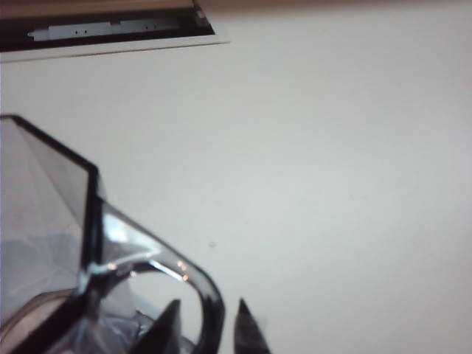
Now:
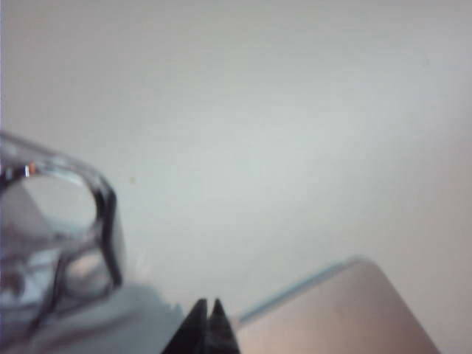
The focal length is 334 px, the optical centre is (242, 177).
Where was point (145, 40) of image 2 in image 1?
[233, 103]
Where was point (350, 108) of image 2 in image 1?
[448, 186]
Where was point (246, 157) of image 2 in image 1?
[331, 229]
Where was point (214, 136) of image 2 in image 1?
[297, 203]
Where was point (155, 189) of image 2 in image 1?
[233, 254]
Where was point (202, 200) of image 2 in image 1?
[282, 274]
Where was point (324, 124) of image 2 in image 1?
[418, 201]
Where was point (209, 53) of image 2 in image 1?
[294, 119]
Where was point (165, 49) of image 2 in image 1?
[252, 113]
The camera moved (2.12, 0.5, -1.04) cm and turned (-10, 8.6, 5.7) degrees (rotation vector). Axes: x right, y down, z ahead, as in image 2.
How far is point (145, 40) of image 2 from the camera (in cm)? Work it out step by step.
Same point in image 1: (233, 103)
Lens distortion: small
With the camera's turn undone = (233, 103) rotated by (10, -8.6, -5.7) degrees = (169, 41)
Parallax in x = 169 - 145 = 24 px
Pixels from centre = 169 - 242 = -73 px
Depth = (focal length * move right - pixels from centre * move ahead) / parallax = (334 * 2.12 - (-73) * (-1.04)) / 24 = (708.08 - 75.92) / 24 = 632.16 / 24 = 26.3 cm
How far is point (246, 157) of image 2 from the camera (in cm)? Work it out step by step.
Same point in image 1: (331, 229)
Lens distortion: small
With the camera's turn undone = (331, 229) rotated by (10, -8.6, -5.7) degrees = (280, 163)
Parallax in x = 280 - 246 = 34 px
Pixels from centre = 280 - 242 = 38 px
Depth = (focal length * move right - pixels from centre * move ahead) / parallax = (334 * 2.12 - 38 * (-1.04)) / 34 = (708.08 - (-39.52)) / 34 = 747.6 / 34 = 22.0 cm
